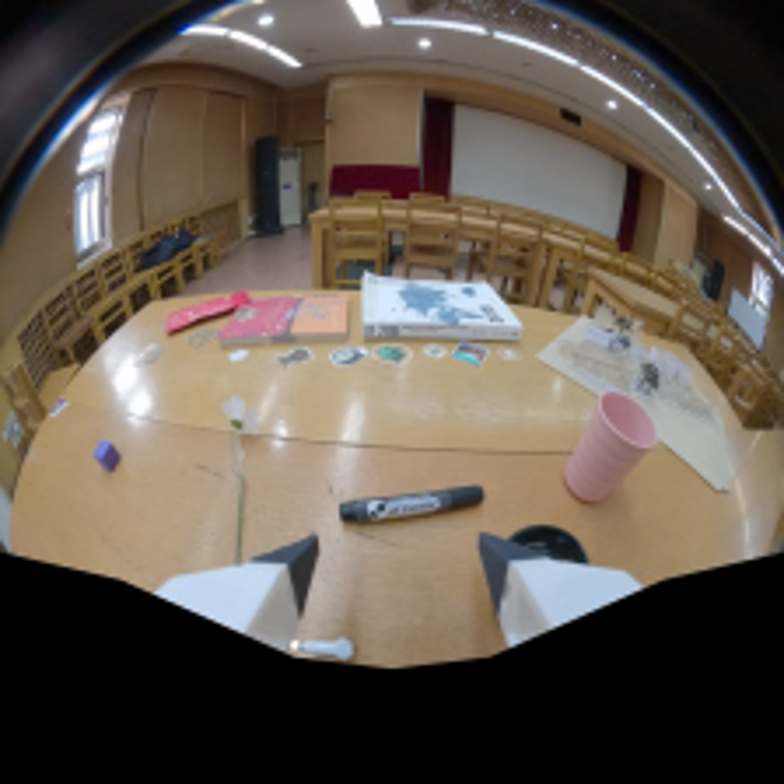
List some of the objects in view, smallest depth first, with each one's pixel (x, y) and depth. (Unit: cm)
- small white plastic object: [330, 649]; 16.0 cm
- black round lid: [547, 540]; 22.4 cm
- black marker pen: [432, 502]; 26.0 cm
- pink plastic cup: [621, 432]; 26.9 cm
- white artificial flower: [236, 411]; 30.0 cm
- small white plastic object: [152, 351]; 45.9 cm
- round sticker: [348, 355]; 46.4 cm
- round sticker: [390, 355]; 47.0 cm
- red book: [267, 320]; 51.2 cm
- white box: [393, 309]; 52.5 cm
- orange book: [320, 316]; 52.6 cm
- red book: [204, 309]; 57.0 cm

